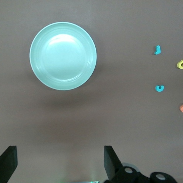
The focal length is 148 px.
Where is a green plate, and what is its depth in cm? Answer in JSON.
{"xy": [63, 55], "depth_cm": 45.1}
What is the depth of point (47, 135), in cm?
54.5
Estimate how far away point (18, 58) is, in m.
0.456
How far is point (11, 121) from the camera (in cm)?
52.3
